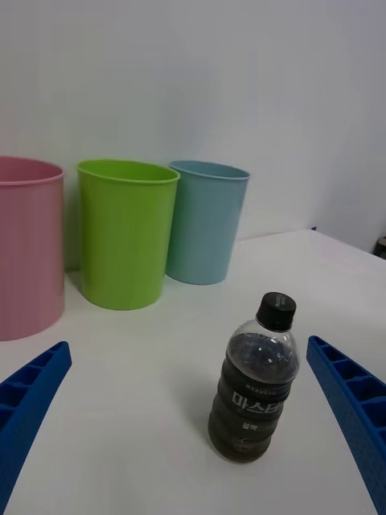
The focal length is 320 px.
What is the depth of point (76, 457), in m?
0.309
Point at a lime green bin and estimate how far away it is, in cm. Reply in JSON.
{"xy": [125, 220], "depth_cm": 46.4}
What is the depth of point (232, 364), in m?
0.288
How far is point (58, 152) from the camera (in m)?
0.516
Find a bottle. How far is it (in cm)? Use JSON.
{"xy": [260, 365], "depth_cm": 27.3}
